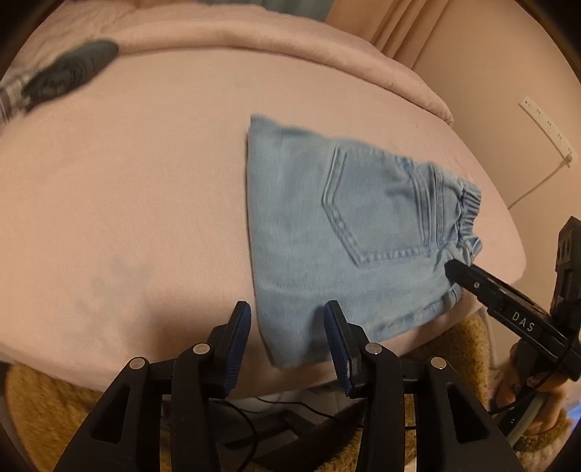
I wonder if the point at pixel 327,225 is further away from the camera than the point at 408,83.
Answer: no
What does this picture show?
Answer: A piece of blue denim clothing with a stitched pocket lies folded on a pale pink surface, with black gripper fingers in front of it and another black gripper held by a hand at the right.
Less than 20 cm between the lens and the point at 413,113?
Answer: no
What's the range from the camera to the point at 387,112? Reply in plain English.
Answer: The camera is 41.2 cm from the point at 387,112.
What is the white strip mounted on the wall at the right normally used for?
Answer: Plugging in electrical devices
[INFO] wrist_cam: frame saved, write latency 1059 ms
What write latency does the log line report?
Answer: 1059 ms
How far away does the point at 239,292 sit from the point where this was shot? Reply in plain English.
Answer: 14.6 cm or so.
